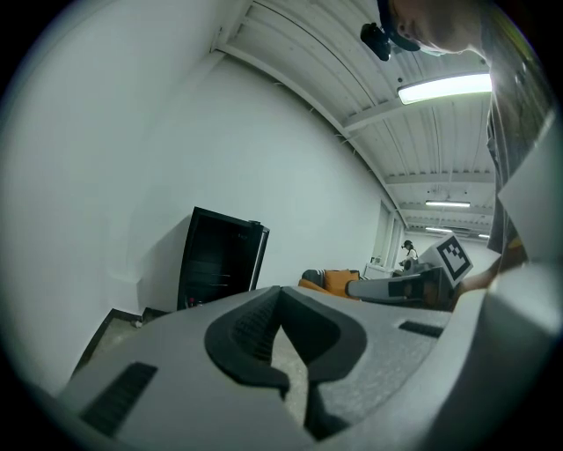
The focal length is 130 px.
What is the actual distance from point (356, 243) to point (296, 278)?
1.47m

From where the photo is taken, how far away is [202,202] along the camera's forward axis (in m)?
0.96

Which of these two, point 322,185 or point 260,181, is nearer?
point 260,181

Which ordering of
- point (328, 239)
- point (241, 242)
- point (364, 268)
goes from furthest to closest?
point (364, 268), point (328, 239), point (241, 242)

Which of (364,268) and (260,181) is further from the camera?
(364,268)

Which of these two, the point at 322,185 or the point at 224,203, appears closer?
the point at 224,203

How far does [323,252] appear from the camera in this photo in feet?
5.79

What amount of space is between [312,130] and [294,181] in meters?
0.83

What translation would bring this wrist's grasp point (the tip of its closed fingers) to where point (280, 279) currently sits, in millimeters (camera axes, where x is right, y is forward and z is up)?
(-28, 1307, -569)

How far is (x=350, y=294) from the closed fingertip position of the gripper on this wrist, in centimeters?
10.7

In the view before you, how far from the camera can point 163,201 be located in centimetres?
78.5

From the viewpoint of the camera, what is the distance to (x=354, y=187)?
7.016 ft

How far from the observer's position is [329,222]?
1793 millimetres

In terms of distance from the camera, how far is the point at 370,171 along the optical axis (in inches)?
99.59

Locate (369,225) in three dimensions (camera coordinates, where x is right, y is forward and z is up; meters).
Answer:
(1.927, 2.600, -0.041)

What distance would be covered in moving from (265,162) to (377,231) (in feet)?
12.00

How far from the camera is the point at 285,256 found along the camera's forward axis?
1.43 m

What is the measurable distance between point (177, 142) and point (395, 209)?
5725mm

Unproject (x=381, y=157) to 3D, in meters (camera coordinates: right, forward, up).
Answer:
(2.018, 2.157, 1.359)

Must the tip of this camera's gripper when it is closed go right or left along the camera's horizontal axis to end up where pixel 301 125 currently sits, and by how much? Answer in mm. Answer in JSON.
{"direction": "right", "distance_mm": 234}

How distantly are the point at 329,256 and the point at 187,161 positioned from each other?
2.00m

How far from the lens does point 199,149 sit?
89.4 centimetres

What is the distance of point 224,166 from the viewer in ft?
3.37

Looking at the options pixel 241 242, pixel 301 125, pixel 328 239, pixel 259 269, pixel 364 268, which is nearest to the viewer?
pixel 241 242

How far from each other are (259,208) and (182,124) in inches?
39.18

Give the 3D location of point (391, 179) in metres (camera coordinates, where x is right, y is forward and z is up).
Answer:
(2.648, 2.602, 1.090)

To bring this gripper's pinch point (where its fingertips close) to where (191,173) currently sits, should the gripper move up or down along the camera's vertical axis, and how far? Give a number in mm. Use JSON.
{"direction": "up", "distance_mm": 453}
